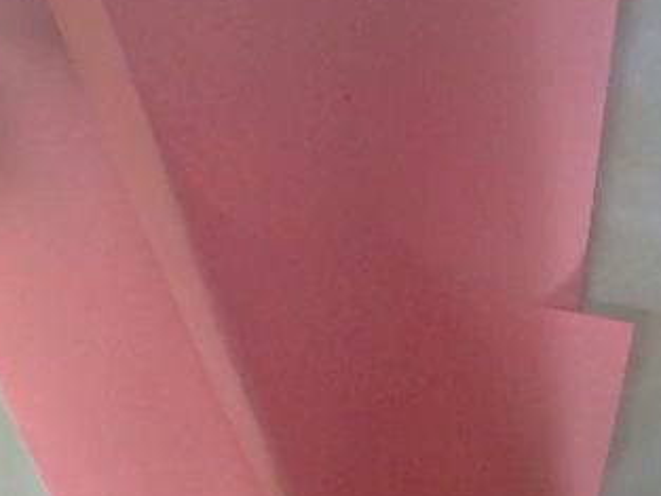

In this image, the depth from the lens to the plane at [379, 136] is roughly 0.102 metres.
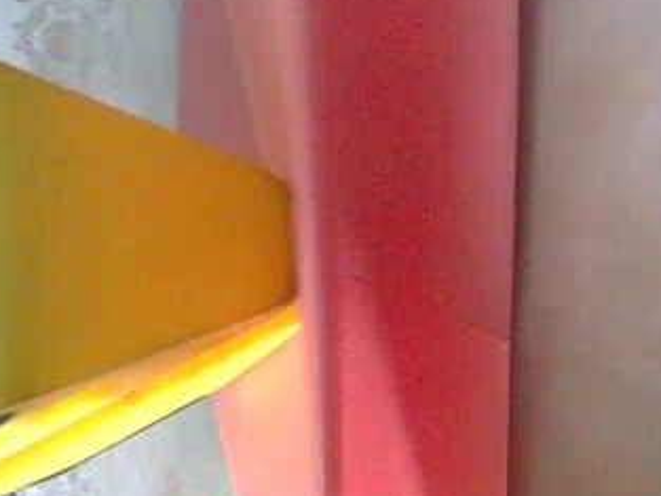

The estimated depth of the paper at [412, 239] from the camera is 0.088 metres.
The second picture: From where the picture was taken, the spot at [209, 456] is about 0.164 metres away.
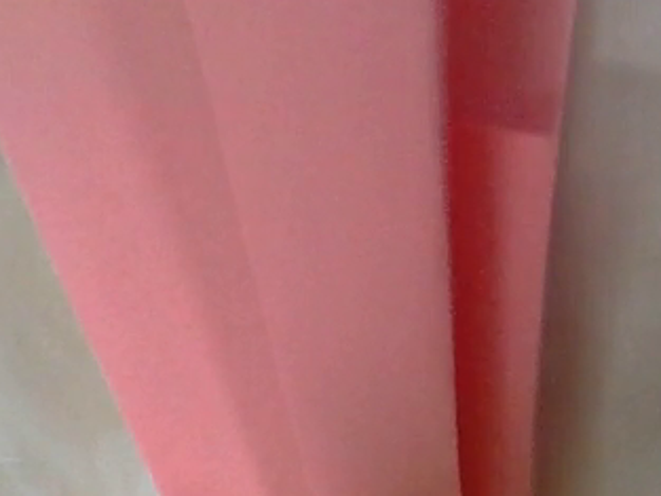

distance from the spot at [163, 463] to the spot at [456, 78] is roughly 0.064 metres
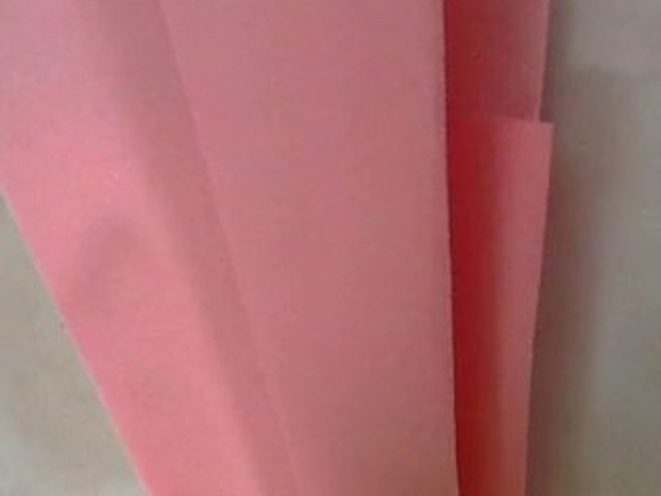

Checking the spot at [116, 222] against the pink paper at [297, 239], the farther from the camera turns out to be the spot at [116, 222].
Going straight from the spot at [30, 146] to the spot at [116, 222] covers 0.021 metres.
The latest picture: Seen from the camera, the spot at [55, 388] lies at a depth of 0.123 metres.
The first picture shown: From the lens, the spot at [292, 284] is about 0.104 metres away.
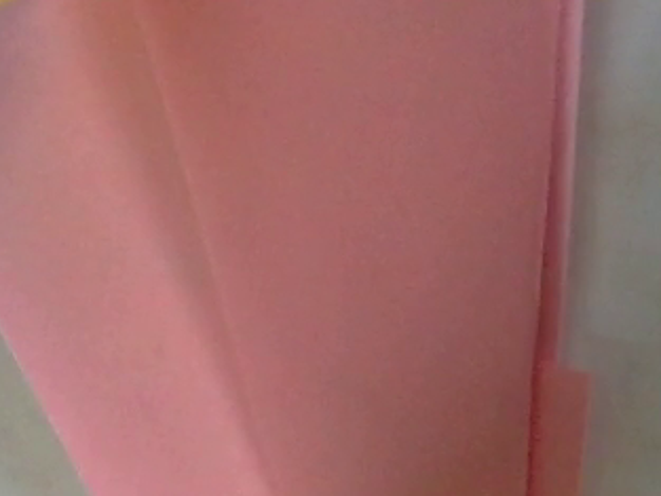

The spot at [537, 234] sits 0.070 metres from the camera.
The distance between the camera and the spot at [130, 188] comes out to 0.100 metres.
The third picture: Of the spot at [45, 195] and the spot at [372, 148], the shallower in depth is the spot at [372, 148].
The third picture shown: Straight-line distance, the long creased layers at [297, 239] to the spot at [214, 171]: 0.014 metres.
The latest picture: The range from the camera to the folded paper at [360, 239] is 0.079 metres.
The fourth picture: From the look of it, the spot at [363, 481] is 0.083 metres from the camera.
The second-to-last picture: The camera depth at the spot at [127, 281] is 0.106 metres.
